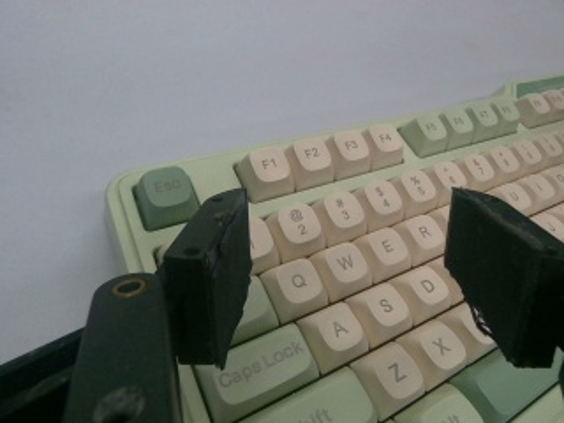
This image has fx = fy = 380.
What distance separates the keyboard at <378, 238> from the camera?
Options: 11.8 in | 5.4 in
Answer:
5.4 in
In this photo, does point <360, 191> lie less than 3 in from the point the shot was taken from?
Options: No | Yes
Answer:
No
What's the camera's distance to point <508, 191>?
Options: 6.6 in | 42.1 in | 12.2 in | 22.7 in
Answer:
6.6 in
